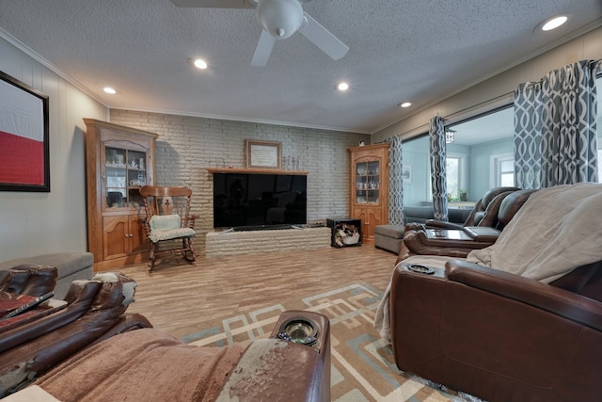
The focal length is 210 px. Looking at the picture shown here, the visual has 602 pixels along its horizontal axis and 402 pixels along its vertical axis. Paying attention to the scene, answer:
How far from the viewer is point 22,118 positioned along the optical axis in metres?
1.86

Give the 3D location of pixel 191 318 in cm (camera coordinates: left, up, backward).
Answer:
(84, -91, -159)

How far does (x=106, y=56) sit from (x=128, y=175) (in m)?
1.49

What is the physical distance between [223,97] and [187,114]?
952 millimetres

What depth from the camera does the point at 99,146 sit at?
262 centimetres

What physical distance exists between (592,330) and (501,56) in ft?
8.31

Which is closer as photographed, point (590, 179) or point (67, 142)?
point (590, 179)

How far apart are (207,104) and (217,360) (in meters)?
3.42

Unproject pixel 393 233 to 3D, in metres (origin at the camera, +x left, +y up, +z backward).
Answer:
(-1.48, -0.53, -3.31)

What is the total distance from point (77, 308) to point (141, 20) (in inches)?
82.2

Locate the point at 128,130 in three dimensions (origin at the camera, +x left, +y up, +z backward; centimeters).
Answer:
(237, 97, -285)

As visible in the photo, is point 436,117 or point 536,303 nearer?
point 536,303

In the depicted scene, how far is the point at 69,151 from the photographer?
7.86 ft

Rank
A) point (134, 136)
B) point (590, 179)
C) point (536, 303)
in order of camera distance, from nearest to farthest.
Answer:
point (536, 303), point (590, 179), point (134, 136)

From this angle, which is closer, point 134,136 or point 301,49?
point 301,49

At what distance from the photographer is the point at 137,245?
2.97 meters

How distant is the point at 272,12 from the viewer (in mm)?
1188

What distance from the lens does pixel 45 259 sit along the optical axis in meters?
1.72

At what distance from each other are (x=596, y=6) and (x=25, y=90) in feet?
15.4

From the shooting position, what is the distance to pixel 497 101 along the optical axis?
234cm

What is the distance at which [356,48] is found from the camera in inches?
77.0

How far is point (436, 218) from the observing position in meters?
3.13

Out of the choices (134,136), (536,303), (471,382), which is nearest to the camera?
(536,303)
